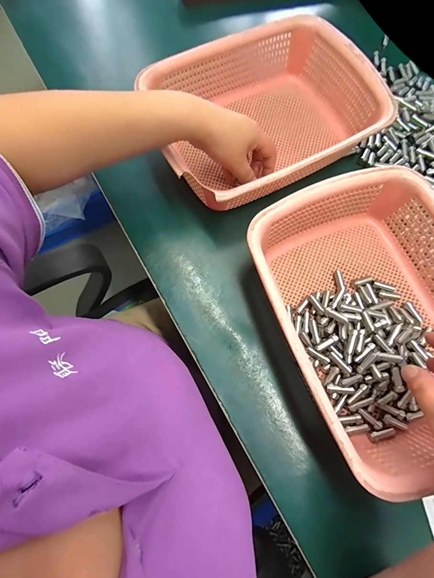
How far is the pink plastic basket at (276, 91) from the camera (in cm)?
37.2
